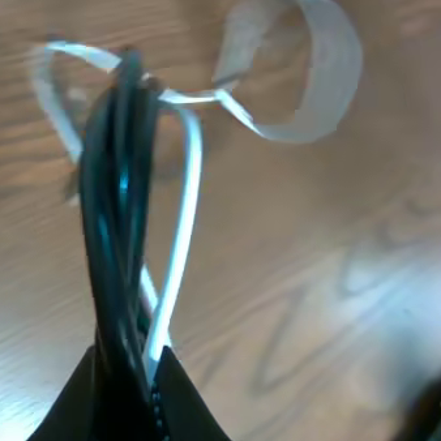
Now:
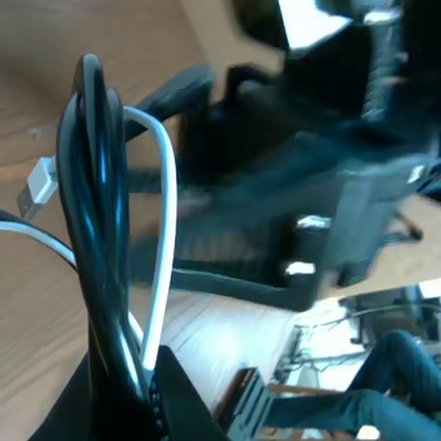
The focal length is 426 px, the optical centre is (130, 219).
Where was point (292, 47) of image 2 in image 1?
out of view
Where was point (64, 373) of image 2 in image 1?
[291, 305]
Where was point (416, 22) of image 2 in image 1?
out of view
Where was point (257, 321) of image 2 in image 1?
out of view
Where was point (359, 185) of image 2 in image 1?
out of view
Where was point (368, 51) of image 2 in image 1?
out of view
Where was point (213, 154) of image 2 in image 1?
out of view
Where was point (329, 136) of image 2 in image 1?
out of view
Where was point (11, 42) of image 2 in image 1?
out of view
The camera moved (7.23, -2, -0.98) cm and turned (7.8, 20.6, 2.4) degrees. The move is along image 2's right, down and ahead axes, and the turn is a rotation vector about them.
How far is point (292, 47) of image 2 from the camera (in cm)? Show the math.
Match in image 1: out of view, so can't triangulate
Estimated depth: about 15.5 cm
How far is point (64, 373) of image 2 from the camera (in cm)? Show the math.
Match in image 1: (291, 305)
Lens distortion: small
Corrected for the turn = (291, 305) rotated by (-7.8, -20.6, -2.4) degrees = (138, 356)
Disparity in x = 138 - 64 = 74 px
Pixels from centre = 138 - 130 = 8 px
Depth = (focal length * move right - pixels from centre * move ahead) / disparity = (426 * 7.23 - 8 * (-0.98)) / 74 = (3079.98 - (-7.84)) / 74 = 3087.82 / 74 = 41.7 cm
